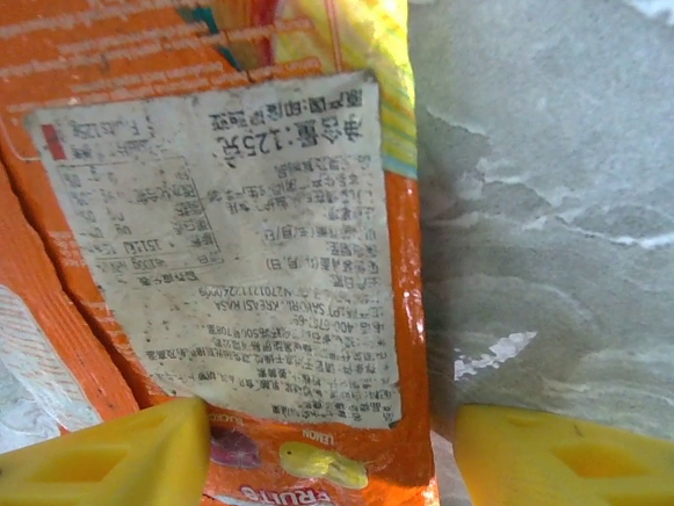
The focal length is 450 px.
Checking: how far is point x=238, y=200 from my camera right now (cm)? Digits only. 6.7
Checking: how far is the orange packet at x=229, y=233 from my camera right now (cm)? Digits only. 7.0
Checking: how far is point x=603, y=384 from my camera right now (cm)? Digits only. 7.3
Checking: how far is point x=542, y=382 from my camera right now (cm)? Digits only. 7.8
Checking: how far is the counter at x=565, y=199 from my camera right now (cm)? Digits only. 6.3
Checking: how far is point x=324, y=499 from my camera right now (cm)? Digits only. 9.8
